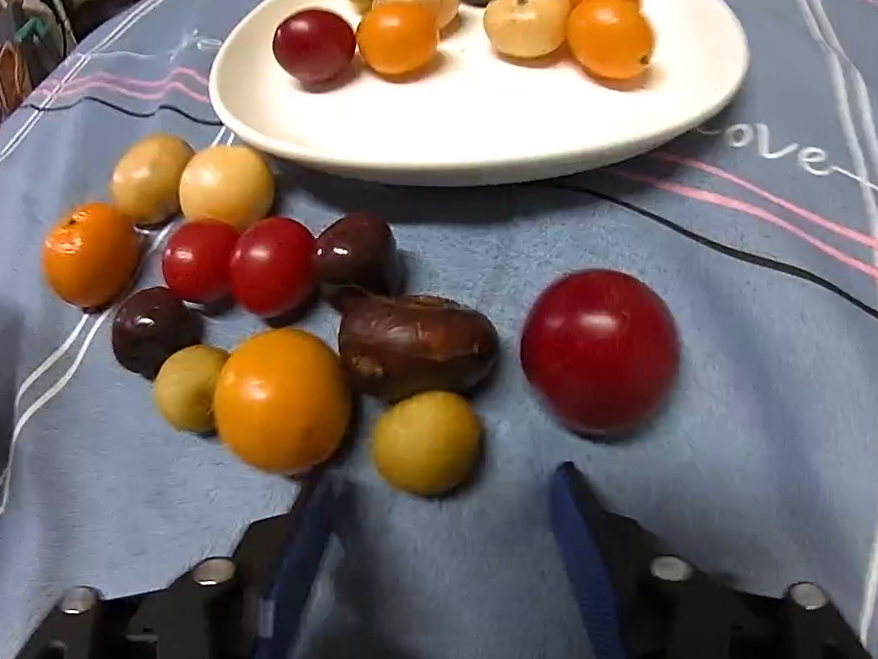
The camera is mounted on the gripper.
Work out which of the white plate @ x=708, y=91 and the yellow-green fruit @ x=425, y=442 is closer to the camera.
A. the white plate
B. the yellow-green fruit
B.
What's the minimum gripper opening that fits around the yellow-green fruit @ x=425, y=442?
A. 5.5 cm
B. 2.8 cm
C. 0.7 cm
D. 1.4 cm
B.
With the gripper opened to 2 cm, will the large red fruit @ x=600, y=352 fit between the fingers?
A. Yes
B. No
B.
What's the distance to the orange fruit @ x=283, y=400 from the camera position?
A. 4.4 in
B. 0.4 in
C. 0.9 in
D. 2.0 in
A.
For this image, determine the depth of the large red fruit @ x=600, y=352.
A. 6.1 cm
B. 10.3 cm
B.
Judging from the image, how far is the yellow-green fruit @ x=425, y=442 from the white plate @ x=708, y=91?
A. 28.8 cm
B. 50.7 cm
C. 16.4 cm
C.
